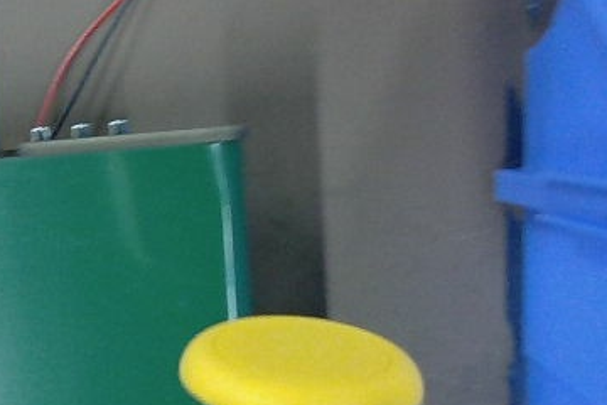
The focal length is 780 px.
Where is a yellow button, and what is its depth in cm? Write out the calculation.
Pixel: (300, 383)
Opposite edges: (184, 383), (420, 383)
Apparent size = 420 - 184 = 236 px
Real size ~ 4.2 cm
Depth = focal length * real size / apparent size = 780 * 4.2 / 236 = 13.9 cm
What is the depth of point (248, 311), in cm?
29.5
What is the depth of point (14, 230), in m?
0.288
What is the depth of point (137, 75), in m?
0.347
